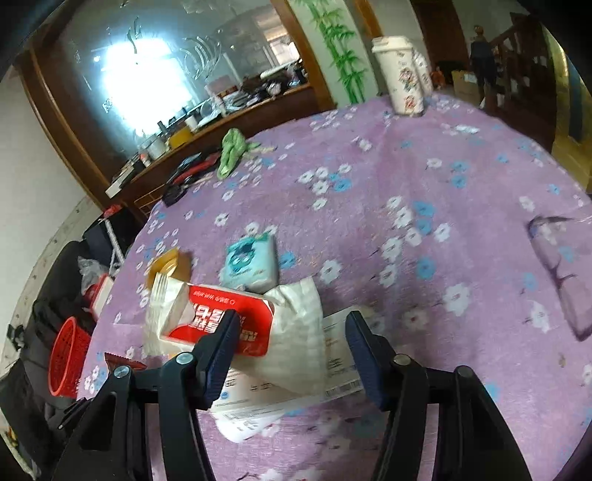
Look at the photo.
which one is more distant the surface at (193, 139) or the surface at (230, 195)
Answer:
the surface at (193, 139)
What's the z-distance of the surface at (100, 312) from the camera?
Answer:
75.0 centimeters
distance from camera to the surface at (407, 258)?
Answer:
18.3 centimeters
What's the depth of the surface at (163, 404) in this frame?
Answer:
4.8 centimeters
